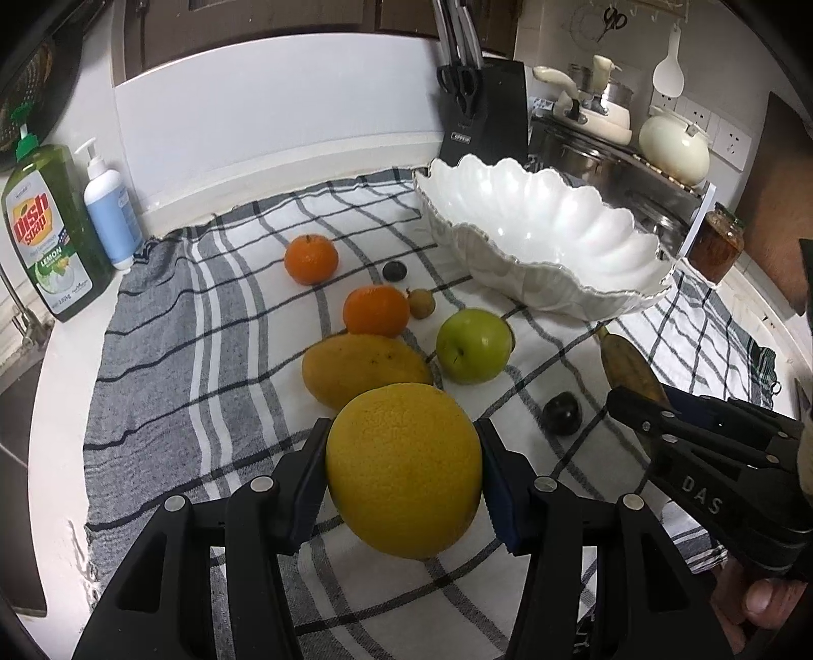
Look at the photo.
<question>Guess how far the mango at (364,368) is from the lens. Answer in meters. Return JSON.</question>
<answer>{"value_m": 0.17}</answer>
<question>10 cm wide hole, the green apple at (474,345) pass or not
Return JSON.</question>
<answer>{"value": true}</answer>
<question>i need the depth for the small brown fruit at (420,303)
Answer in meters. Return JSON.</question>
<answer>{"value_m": 0.23}</answer>
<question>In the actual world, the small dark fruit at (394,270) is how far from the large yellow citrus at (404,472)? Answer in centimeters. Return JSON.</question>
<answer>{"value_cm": 21}</answer>
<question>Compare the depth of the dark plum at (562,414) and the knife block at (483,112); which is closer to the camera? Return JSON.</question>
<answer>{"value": "dark plum"}</answer>
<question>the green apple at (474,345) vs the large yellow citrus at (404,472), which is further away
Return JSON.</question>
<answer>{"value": "green apple"}</answer>
